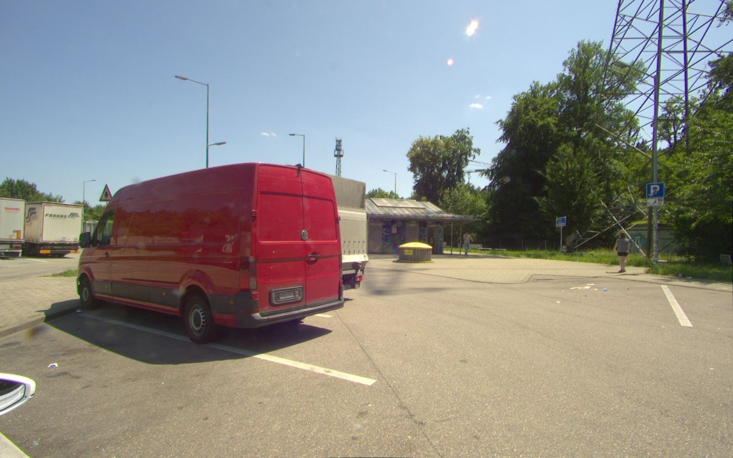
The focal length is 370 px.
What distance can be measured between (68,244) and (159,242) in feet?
96.5

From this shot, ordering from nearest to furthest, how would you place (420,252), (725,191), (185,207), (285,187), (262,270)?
1. (262,270)
2. (285,187)
3. (185,207)
4. (725,191)
5. (420,252)

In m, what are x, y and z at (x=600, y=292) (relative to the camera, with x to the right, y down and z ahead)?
(6.60, 1.54, 10.61)

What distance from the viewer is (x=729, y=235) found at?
77.6 ft

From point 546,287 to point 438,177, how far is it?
55.5 m

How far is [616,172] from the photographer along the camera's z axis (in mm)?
48018

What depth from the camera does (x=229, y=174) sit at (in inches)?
207

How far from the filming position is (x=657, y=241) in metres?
35.0

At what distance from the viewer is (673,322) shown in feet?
22.0

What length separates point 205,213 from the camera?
18.0 ft

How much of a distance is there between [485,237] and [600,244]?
17092mm

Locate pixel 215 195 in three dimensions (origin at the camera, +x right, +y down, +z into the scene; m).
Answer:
(-2.20, -0.56, 5.44)

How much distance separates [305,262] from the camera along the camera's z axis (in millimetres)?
5524

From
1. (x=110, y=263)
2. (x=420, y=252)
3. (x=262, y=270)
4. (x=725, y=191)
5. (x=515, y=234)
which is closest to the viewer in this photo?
(x=262, y=270)

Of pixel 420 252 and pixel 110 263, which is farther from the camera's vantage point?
pixel 420 252

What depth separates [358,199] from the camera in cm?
933

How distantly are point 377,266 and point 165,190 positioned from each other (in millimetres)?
13912

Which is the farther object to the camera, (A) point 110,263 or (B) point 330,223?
(A) point 110,263

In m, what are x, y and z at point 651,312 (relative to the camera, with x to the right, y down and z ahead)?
(5.89, 1.51, 7.75)

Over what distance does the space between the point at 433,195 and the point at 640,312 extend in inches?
2265

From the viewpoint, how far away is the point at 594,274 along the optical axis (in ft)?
50.7

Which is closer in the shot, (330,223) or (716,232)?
(330,223)

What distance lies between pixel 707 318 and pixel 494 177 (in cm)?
5145
